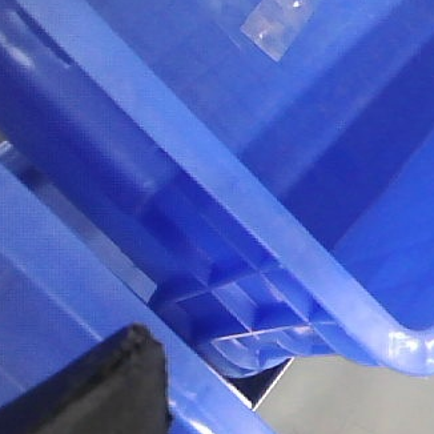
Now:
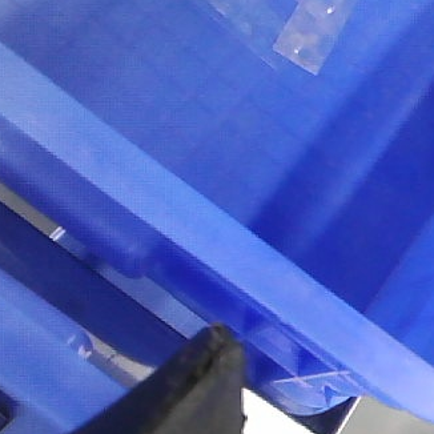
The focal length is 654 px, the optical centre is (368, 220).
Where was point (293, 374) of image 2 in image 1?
[247, 329]
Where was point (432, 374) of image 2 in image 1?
[399, 329]
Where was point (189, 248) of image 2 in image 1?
[209, 188]
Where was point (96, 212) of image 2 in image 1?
[119, 144]
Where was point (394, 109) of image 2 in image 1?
[344, 107]
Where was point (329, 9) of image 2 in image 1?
[296, 3]
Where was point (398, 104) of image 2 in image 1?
[349, 103]
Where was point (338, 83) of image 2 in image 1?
[297, 73]
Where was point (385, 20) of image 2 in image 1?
[345, 24]
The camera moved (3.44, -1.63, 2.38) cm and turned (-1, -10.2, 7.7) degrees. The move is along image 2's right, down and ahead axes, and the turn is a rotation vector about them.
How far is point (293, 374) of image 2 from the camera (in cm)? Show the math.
In image 1: (247, 329)
Lens distortion: small
Corrected for the turn = (247, 329) rotated by (1, 10.2, -7.7) degrees = (379, 323)
Shift in x = 379 - 293 = 86 px
Pixels from centre = 379 - 368 = 11 px
Depth = (focal length * move right - pixels from centre * move ahead) / shift = (654 * 3.44 - 11 * 2.38) / 86 = (2249.76 - 26.18) / 86 = 2223.58 / 86 = 25.9 cm
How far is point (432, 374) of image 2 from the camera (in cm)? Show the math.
In image 1: (399, 329)
Lens distortion: small
Corrected for the turn = (399, 329) rotated by (1, 10.2, -7.7) degrees = (531, 307)
Shift in x = 531 - 432 = 99 px
Pixels from centre = 531 - 368 = 163 px
Depth = (focal length * move right - pixels from centre * move ahead) / shift = (654 * 3.44 - 163 * 2.38) / 99 = (2249.76 - 387.94) / 99 = 1861.82 / 99 = 18.8 cm
